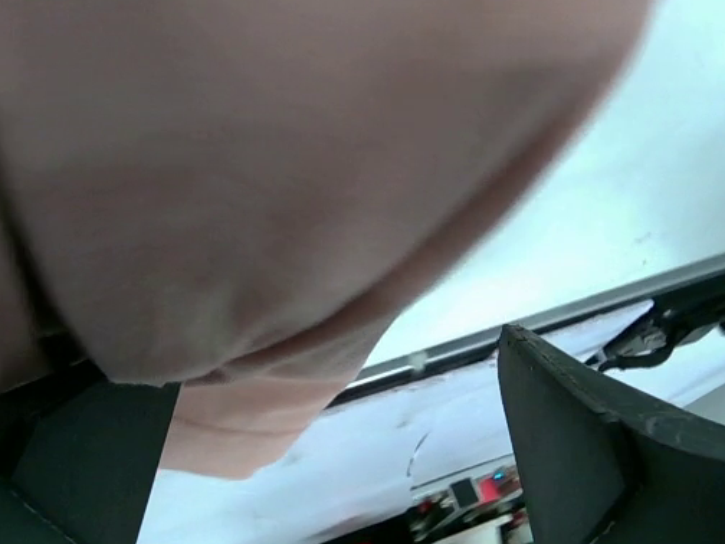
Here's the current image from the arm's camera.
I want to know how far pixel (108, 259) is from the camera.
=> 9.4 centimetres.
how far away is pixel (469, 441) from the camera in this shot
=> Depth: 46.3 centimetres.
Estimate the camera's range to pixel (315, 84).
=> The camera is 8.7 centimetres from pixel (315, 84).
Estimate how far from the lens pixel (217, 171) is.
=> I'd estimate 9.1 centimetres.
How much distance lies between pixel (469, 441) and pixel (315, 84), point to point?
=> I get 42.2 centimetres.
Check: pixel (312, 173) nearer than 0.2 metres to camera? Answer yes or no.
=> Yes
